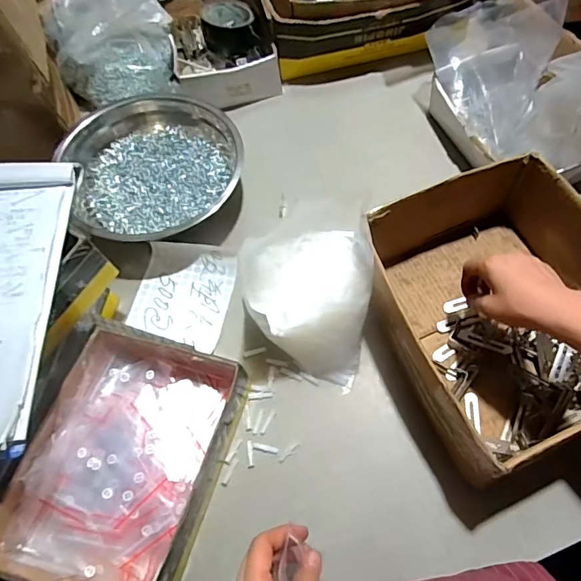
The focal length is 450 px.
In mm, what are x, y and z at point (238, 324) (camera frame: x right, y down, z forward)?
(-64, 47, 609)

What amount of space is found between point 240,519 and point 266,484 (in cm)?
4.5

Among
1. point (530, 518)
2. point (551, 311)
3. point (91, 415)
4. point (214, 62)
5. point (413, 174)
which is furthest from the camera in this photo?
point (214, 62)

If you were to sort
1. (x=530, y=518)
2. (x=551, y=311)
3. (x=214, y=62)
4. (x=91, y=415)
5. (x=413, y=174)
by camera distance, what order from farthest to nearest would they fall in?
(x=214, y=62)
(x=413, y=174)
(x=91, y=415)
(x=530, y=518)
(x=551, y=311)

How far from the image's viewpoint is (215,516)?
502mm

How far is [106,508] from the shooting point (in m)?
0.476

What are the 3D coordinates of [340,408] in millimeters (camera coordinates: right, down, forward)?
(63, 146, 543)

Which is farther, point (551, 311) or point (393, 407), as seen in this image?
point (393, 407)

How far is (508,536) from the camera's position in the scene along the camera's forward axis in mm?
459

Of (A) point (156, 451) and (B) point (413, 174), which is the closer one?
(A) point (156, 451)

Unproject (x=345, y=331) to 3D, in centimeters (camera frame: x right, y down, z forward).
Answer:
(6.6, 4.9, 51.9)

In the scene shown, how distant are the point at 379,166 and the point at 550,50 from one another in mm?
276

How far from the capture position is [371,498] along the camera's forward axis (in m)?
0.505

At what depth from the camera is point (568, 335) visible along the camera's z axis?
0.384 m

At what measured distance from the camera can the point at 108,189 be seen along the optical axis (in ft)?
2.304

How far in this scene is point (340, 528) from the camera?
49.3cm

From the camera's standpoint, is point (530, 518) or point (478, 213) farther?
point (478, 213)

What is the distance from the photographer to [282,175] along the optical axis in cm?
71.5

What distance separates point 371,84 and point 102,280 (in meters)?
0.545

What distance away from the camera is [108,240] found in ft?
2.121

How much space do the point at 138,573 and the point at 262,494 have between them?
0.139 metres

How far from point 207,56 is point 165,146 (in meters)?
0.210

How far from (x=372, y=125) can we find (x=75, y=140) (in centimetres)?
43.6
